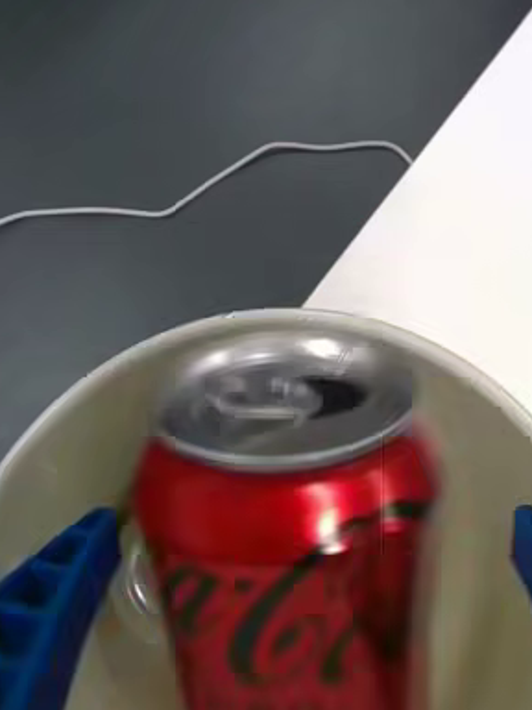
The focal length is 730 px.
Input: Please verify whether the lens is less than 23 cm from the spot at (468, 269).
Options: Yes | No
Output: No
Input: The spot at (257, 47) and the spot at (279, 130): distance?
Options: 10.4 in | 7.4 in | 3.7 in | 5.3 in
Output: 7.4 in
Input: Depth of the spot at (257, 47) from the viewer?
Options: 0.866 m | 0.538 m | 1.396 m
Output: 1.396 m
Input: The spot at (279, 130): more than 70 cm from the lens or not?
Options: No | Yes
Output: Yes
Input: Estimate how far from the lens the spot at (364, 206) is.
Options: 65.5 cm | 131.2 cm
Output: 131.2 cm
